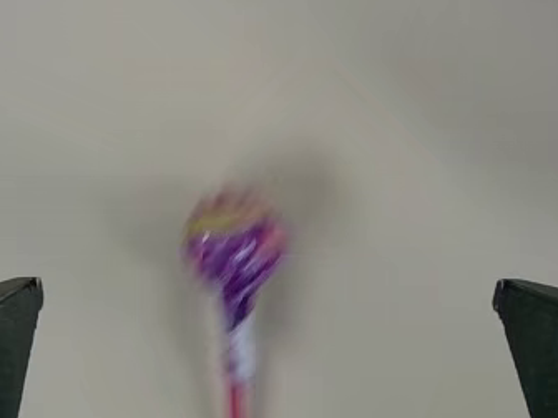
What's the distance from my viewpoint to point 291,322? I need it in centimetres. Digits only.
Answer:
17.4
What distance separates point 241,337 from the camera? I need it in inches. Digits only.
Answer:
6.9
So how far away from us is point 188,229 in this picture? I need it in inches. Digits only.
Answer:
6.9
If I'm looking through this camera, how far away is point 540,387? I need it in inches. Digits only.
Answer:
3.6
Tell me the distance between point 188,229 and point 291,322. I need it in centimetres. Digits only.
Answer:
3.7
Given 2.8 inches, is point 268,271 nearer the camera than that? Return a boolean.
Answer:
false
